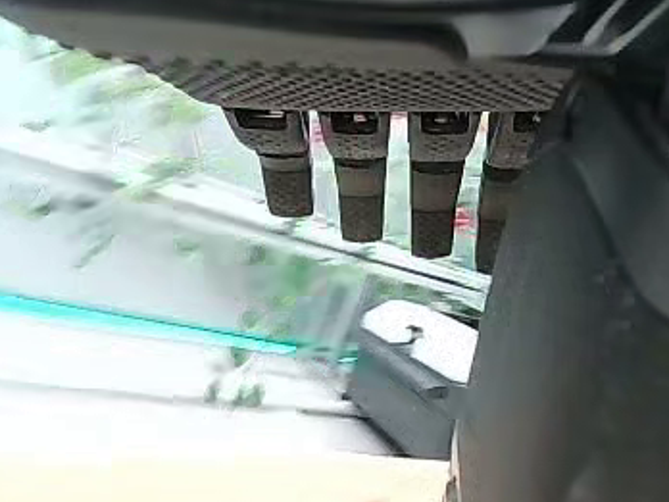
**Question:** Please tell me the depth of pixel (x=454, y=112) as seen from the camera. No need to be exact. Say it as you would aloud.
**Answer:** Ten centimetres.

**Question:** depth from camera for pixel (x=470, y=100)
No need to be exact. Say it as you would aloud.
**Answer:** Nine centimetres.

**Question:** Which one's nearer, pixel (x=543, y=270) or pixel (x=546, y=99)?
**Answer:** Pixel (x=543, y=270).

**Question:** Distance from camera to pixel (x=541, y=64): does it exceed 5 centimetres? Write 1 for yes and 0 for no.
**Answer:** 1

